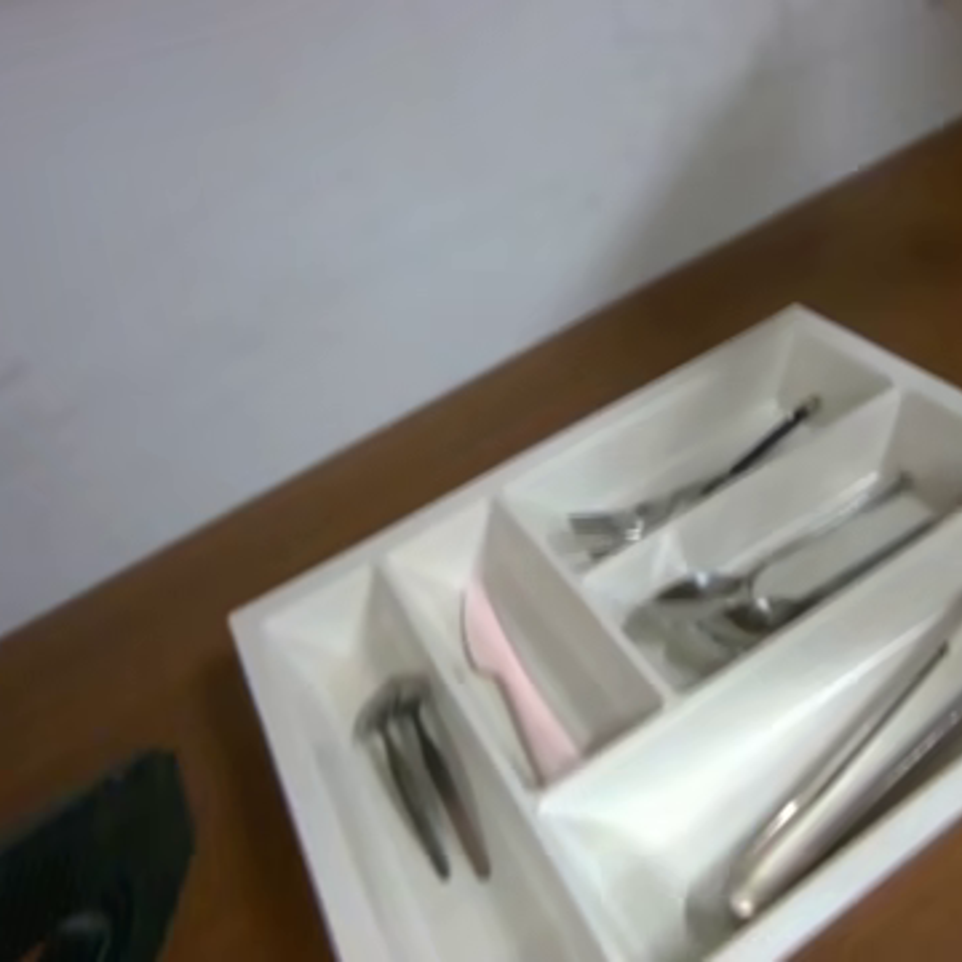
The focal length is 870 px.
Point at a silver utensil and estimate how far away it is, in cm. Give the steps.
Pixel: (431, 792)
Opposite edges: (395, 793), (458, 771)
Span in the image = sqrt((458 - 395)^2 + (793 - 771)^2) = 67 px
True span: about 3.4 cm
Distance from the camera = focal length * true span / span in the image = 870 * 3.4 / 67 = 44.1 cm
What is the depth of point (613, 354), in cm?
72.4
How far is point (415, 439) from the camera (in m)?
0.692
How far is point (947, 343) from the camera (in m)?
0.640
